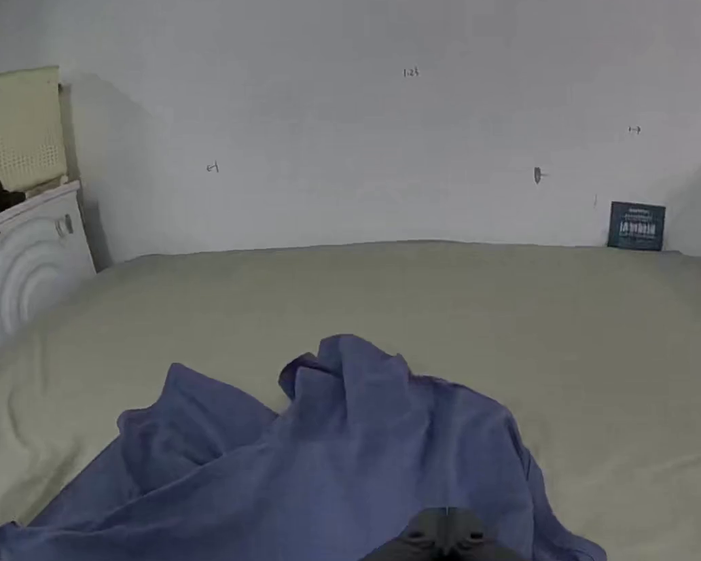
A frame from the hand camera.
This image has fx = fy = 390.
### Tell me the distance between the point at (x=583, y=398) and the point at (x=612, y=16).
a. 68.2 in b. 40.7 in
b

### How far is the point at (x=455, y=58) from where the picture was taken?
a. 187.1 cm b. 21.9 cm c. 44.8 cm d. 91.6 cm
d

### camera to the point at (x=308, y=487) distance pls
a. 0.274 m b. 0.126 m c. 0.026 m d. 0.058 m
a

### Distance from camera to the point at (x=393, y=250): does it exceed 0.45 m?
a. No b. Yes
b

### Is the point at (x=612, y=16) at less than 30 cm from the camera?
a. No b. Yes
a

